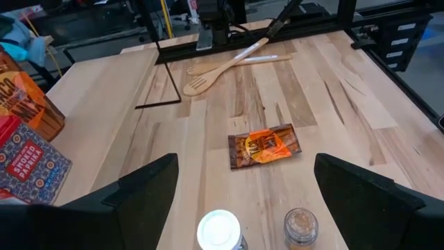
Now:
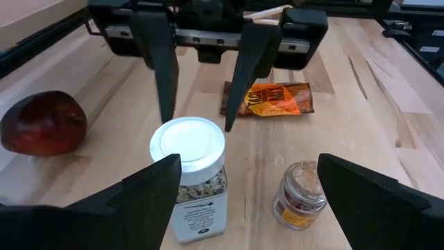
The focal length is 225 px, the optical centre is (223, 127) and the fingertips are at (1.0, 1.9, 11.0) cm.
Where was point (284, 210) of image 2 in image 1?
[290, 244]
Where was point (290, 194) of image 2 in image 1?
[291, 235]
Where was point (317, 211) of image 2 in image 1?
[313, 241]
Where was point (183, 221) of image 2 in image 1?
out of view
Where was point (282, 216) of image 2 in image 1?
[290, 247]
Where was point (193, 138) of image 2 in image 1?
[220, 228]
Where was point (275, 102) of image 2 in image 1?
[270, 149]
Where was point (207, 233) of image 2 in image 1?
out of view
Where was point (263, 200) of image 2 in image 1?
[276, 235]
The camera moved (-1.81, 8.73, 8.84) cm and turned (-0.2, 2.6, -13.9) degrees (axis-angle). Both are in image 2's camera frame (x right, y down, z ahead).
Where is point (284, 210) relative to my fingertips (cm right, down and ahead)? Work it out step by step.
Same point in image 1: (290, 244)
Lens distortion: small
With the camera's turn undone = (290, 244) rotated by (0.2, -2.6, 13.9) degrees = (250, 253)
Parallax in y = 253 − 210 = 43 px
Pixels from centre = 253 − 127 = 126 px
Depth = (focal length × move down − pixels from centre × move ahead) ÷ parallax = (225 × 8.73 − 126 × 8.84) ÷ 43 = (1964.25 − 1113.84) ÷ 43 = 850.41 ÷ 43 = 19.8 cm
Right of the camera = (x − centre x) × depth ÷ focal length = (284 − 223) × 19.8 ÷ 225 = 5.4 cm
Down from the camera = (y − centre y) × depth ÷ focal length = (210 − 127) × 19.8 ÷ 225 = 7.3 cm
From the fingertips = (right, down, depth) − fingertips = (5.4, 7.3, 19.8) − (1.0, 1.9, 11.0) = (4.4, 5.4, 8.8) cm
Would closing now pinch that exact spot? no
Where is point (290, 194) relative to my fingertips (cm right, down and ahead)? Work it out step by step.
Same point in image 1: (291, 235)
Lens distortion: small
With the camera's turn undone = (291, 235) rotated by (0.2, -2.6, 13.9) degrees = (253, 245)
Parallax in y = 245 − 194 = 51 px
Pixels from centre = 245 − 127 = 118 px
Depth = (focal length × move down − pixels from centre × move ahead) ÷ parallax = (225 × 8.73 − 118 × 8.84) ÷ 51 = (1964.25 − 1043.12) ÷ 51 = 921.13 ÷ 51 = 18.1 cm
Right of the camera = (x − centre x) × depth ÷ focal length = (290 − 223) × 18.1 ÷ 225 = 5.4 cm
Down from the camera = (y − centre y) × depth ÷ focal length = (194 − 127) × 18.1 ÷ 225 = 5.4 cm
From the fingertips = (right, down, depth) − fingertips = (5.4, 5.4, 18.1) − (1.0, 1.9, 11.0) = (4.4, 3.5, 7.1) cm
Would closing now pinch that exact spot? no
